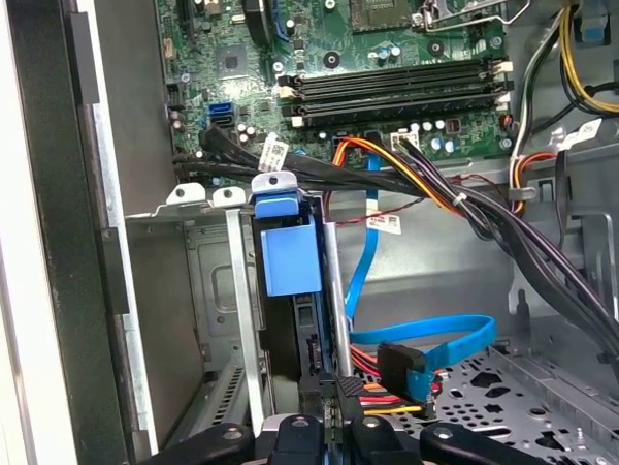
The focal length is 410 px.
Relative to the camera, point (88, 57) sits at a depth of 143 mm.
The direct distance between point (227, 20) and point (527, 58) works out to 221 mm.
Measured from the camera, point (480, 158) is 302 mm away.
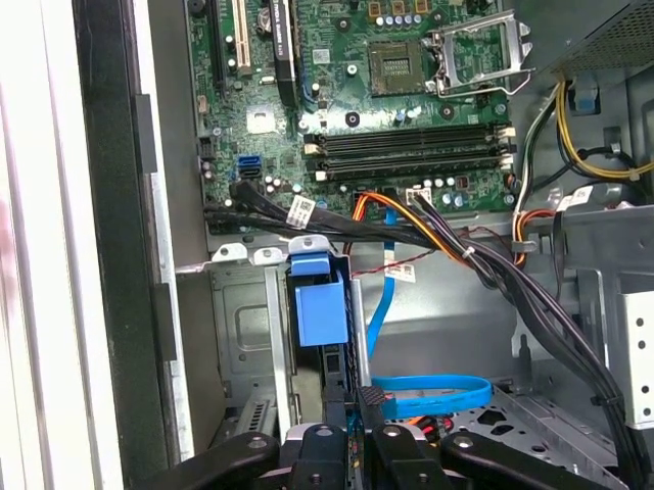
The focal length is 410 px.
Relative to the camera, the disk at (318, 307) sits at a depth of 176 mm.
The direct distance between the motherboard at (388, 102) and the disk at (318, 307) works out to 206 mm.
Measured from the camera, the motherboard at (388, 102) is 317 mm away.
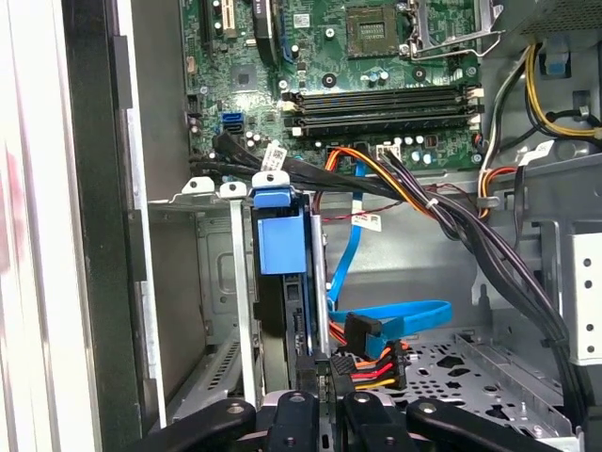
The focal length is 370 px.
Relative to the camera, the disk at (279, 240) sits at a depth of 174 mm.
The direct distance between point (365, 402) and point (140, 275) works out to 110 mm.
Measured from the camera, point (293, 79) is 311 mm away.
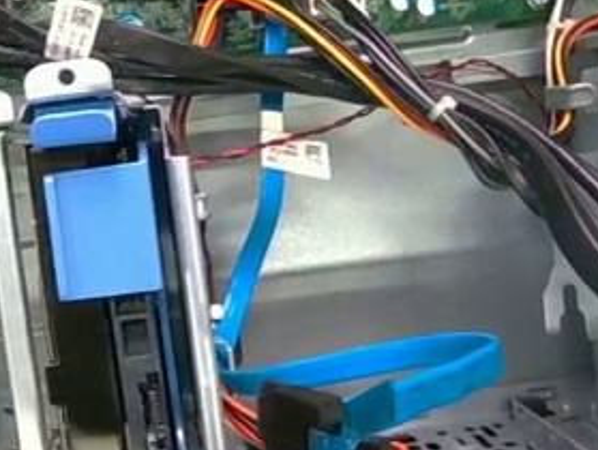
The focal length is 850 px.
Relative to the camera, the disk at (103, 230) sits at a depth of 168 mm.
The direct distance between the disk at (103, 230) and point (9, 187) works out to 21 mm.
Measured from the camera, point (99, 307) is 173 mm away.
